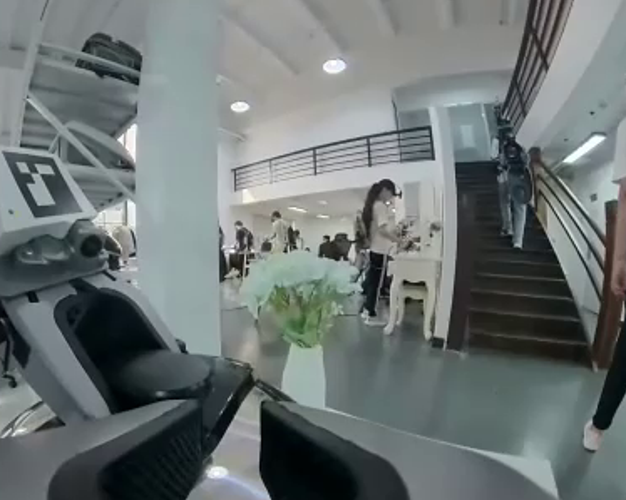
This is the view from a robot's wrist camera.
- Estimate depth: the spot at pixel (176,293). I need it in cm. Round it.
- Somewhere near 78 cm.
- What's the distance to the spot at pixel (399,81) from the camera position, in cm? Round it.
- About 600 cm.
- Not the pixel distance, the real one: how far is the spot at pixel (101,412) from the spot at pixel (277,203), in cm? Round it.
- Just about 707 cm.
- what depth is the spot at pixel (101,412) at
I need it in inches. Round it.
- Close to 3 in.
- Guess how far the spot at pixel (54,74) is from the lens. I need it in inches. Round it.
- The depth is 22 in.
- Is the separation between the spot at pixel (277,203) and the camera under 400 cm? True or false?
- False
